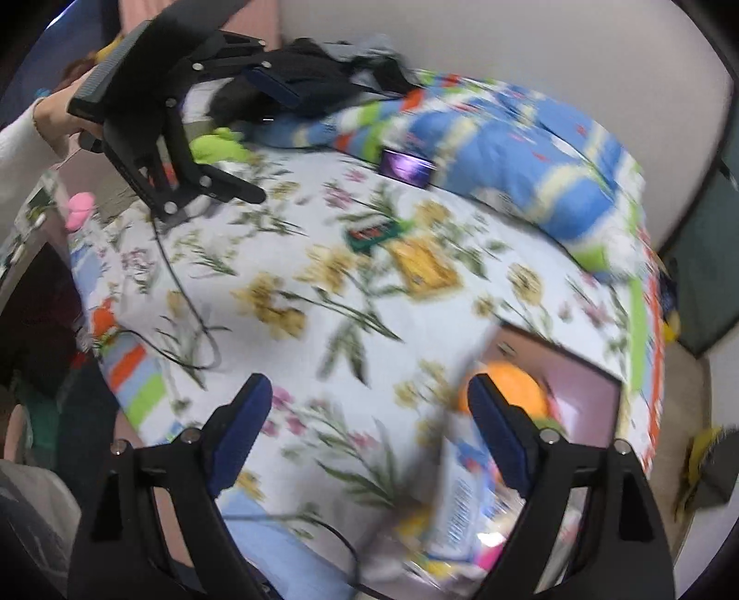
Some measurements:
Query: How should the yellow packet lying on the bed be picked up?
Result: Grip it gently by its edges so that the packet is not crushed or torn.
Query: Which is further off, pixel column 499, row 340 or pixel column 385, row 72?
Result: pixel column 385, row 72
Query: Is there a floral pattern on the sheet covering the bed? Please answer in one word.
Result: Yes
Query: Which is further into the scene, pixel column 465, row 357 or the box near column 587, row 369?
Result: pixel column 465, row 357
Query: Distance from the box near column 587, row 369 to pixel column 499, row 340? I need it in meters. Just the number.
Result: 0.125
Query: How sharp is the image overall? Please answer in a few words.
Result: Somewhat soft and blurry.
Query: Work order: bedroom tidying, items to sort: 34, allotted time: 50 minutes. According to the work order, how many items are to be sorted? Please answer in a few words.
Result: 34 items
